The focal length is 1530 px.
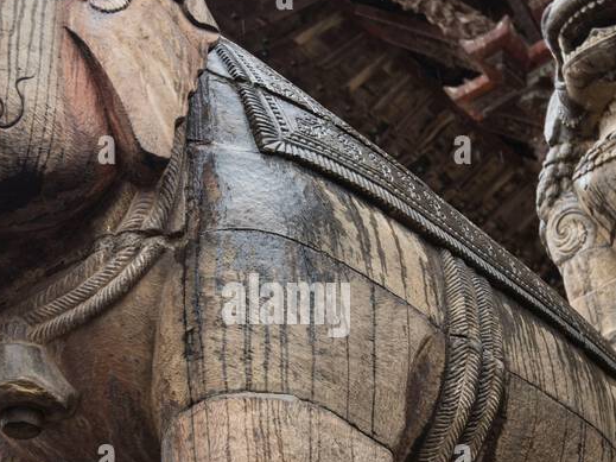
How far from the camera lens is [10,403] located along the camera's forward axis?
2347 mm

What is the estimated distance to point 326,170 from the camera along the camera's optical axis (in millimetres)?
2644

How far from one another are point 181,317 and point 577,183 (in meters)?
3.27

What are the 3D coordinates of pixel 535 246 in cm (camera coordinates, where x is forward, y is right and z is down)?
(1286, 191, 13)

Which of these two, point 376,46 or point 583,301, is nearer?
point 583,301

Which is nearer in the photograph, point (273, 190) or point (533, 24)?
point (273, 190)

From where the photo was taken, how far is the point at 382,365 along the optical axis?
8.04 ft

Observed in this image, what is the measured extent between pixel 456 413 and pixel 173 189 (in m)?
0.60

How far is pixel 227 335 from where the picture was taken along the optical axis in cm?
234

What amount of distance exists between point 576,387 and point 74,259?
0.99m

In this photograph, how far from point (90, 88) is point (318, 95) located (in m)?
10.3

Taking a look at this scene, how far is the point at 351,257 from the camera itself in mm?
2522

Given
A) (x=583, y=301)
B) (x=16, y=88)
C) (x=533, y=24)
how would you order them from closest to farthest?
(x=16, y=88)
(x=583, y=301)
(x=533, y=24)

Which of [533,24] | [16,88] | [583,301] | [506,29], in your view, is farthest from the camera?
[533,24]

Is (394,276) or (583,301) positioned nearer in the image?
(394,276)

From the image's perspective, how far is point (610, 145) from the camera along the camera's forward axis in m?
5.23

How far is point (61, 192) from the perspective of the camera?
7.96ft

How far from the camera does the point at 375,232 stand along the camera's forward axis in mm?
2622

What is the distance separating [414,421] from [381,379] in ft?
0.46

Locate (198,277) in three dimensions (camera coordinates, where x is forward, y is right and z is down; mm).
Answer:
(2403, -172, 73)

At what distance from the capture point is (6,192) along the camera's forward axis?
2.39 metres

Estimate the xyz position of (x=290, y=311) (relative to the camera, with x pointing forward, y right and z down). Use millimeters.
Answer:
(2377, -28, 125)

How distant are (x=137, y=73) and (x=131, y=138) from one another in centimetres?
13
